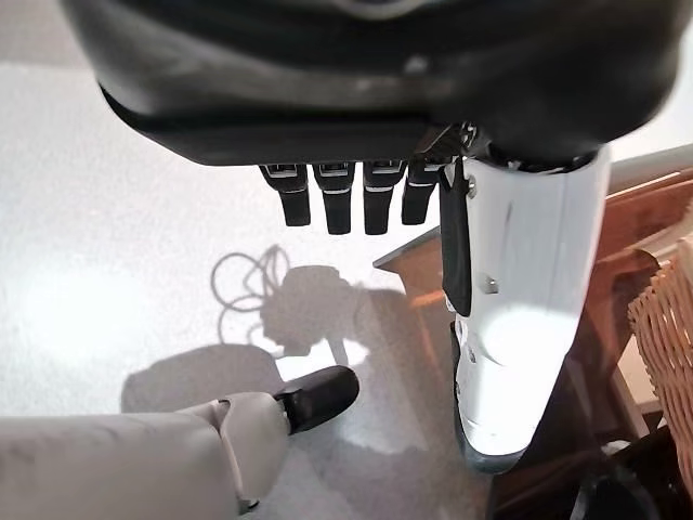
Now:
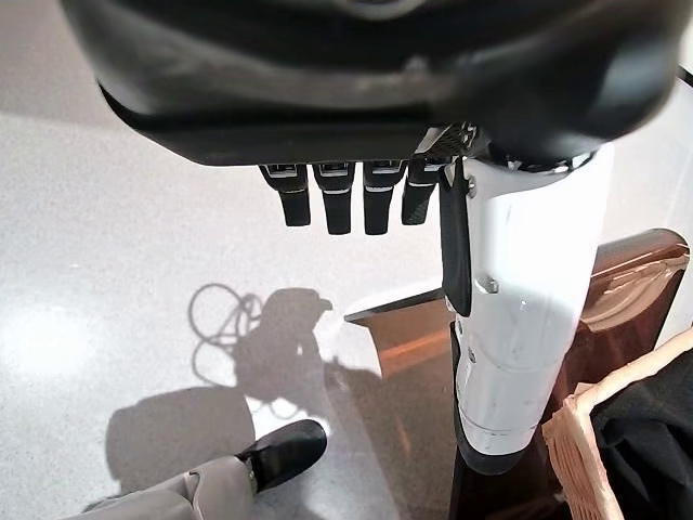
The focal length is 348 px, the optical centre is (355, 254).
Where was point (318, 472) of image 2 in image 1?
[351, 418]
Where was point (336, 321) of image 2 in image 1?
[363, 268]
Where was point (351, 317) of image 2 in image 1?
[380, 262]
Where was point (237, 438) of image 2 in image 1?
[267, 384]
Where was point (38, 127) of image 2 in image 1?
[45, 74]
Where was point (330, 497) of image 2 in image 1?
[365, 441]
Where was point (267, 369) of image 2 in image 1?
[295, 316]
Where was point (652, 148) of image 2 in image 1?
out of view
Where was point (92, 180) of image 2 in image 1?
[104, 127]
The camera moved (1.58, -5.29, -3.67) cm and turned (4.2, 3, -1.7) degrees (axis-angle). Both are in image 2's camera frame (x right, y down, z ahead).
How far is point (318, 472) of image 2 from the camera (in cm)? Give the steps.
Match in image 1: (351, 418)
Lens distortion: small
With the camera's turn undone = (351, 418) rotated by (-4.2, -3, 1.7) degrees = (327, 450)
Parallax in y = 450 - 472 = -22 px
Pixels from centre = 450 - 254 = 196 px
Depth = (focal length * move down - pixels from centre * move ahead) / parallax = (348 * (-5.29) - 196 * (-3.67)) / (-22) = (-1840.92 - (-719.32)) / (-22) = -1121.6 / (-22) = 51.0 cm
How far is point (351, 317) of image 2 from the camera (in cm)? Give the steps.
Match in image 1: (380, 262)
Lens distortion: small
With the camera's turn undone = (380, 262) rotated by (-4.2, -3, 1.7) degrees = (361, 288)
Parallax in y = 288 - 317 = -29 px
Pixels from centre = 288 - 254 = 34 px
Depth = (focal length * move down - pixels from centre * move ahead) / parallax = (348 * (-5.29) - 34 * (-3.67)) / (-29) = (-1840.92 - (-124.78)) / (-29) = -1716.14 / (-29) = 59.2 cm
